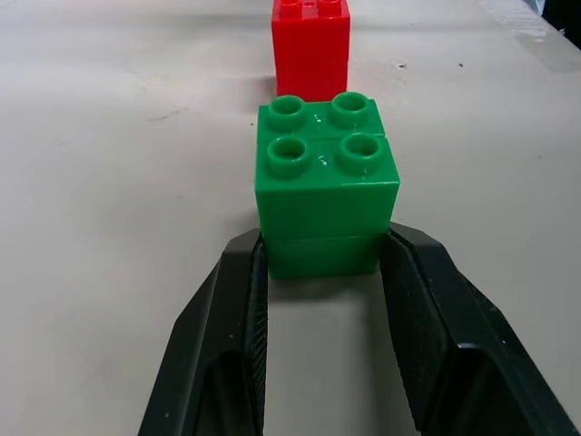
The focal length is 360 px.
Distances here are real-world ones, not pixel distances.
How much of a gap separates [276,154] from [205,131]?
0.068m

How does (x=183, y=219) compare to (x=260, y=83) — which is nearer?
(x=183, y=219)

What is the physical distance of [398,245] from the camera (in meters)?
0.087

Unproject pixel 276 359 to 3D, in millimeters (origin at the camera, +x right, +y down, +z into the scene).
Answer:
(-3, 33, 83)

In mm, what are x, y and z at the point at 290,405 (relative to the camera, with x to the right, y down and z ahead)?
(0, 40, 77)

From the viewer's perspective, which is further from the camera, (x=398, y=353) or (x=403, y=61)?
(x=403, y=61)

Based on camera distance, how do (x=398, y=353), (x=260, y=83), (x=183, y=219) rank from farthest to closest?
1. (x=260, y=83)
2. (x=183, y=219)
3. (x=398, y=353)

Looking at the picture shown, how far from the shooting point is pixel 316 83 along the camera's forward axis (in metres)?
0.148

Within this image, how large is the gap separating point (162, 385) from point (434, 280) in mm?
54

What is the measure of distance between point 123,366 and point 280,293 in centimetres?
4.1

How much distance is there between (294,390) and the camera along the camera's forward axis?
79 millimetres

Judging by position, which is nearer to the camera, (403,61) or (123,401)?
(123,401)

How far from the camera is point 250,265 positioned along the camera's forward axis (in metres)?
0.082

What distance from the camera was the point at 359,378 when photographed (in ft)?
0.260

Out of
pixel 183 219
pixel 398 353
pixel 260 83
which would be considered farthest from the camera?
pixel 260 83

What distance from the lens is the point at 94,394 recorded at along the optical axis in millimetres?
81

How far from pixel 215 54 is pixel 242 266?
149mm

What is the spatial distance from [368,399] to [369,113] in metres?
0.072

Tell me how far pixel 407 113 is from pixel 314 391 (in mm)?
112

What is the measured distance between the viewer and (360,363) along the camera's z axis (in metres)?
0.081

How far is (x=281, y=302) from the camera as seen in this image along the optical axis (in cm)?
9.2

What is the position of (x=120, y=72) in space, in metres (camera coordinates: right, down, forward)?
(-0.088, -0.076, 0.183)

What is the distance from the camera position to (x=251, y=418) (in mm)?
68
